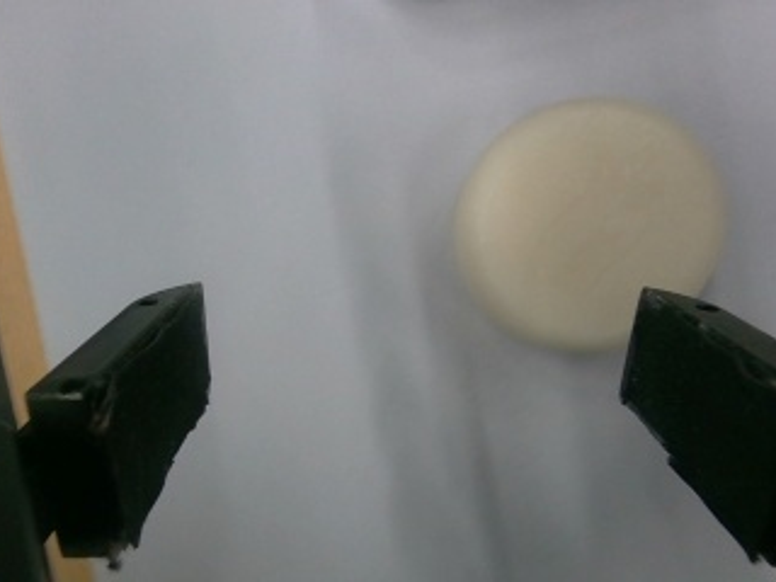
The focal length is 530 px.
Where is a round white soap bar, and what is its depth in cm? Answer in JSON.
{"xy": [590, 212], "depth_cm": 12.6}
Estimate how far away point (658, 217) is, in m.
0.125
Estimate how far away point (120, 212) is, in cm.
17.7
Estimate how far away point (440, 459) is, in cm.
17.2
